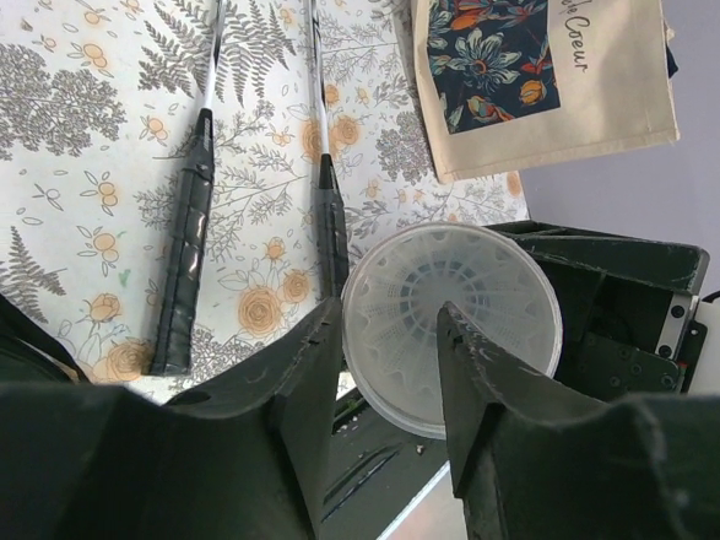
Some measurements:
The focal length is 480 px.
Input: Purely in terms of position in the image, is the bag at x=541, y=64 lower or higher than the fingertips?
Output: higher
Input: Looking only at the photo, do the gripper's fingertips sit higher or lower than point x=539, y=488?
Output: higher
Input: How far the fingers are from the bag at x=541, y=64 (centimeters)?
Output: ~43.5 centimeters
